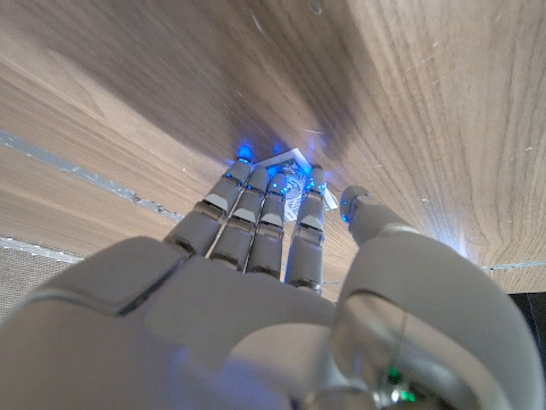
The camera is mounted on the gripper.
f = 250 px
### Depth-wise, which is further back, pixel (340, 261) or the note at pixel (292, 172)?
pixel (340, 261)

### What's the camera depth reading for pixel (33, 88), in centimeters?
14.4 centimeters

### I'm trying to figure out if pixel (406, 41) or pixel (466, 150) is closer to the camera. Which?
pixel (406, 41)

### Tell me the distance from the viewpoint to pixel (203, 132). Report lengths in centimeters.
16.2 centimeters

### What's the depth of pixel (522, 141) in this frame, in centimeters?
14.9 centimeters

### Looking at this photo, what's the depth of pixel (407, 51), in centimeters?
11.1 centimeters

